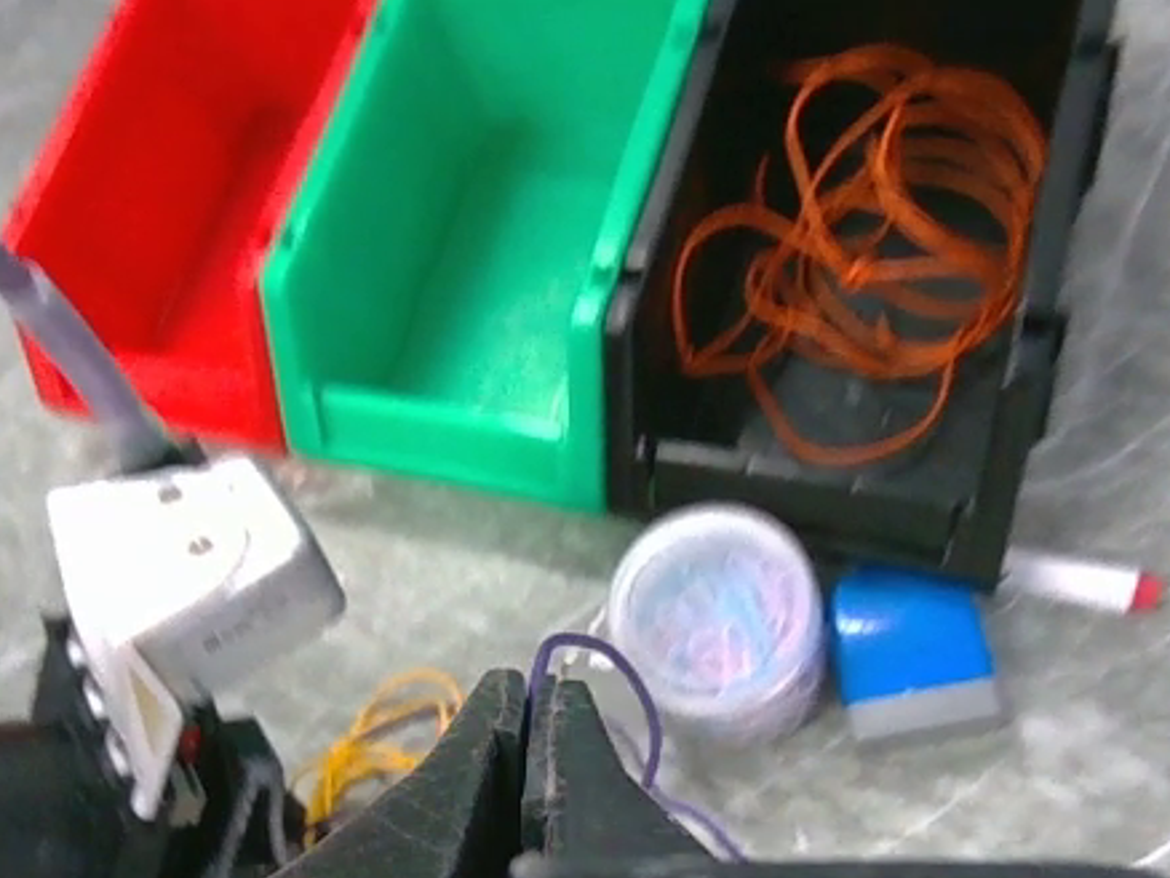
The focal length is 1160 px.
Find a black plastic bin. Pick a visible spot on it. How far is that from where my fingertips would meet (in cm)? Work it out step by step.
Where the fingertips would meet: at (539, 706), depth ≈ 14.9 cm
Black plastic bin: at (1008, 17), depth ≈ 34.8 cm
Forward = object depth - fingertip depth = 34.8 - 14.9 = 19.9 cm
Right of the fingertips ≈ 13.4 cm
Down from the fingertips ≈ -18.3 cm
Distance = √(forward² + right² + down²) = √(19.9² + 13.4² + (-18.3)²) = 30.2 cm
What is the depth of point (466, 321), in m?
0.443
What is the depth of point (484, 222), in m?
0.456
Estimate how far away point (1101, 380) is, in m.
0.368
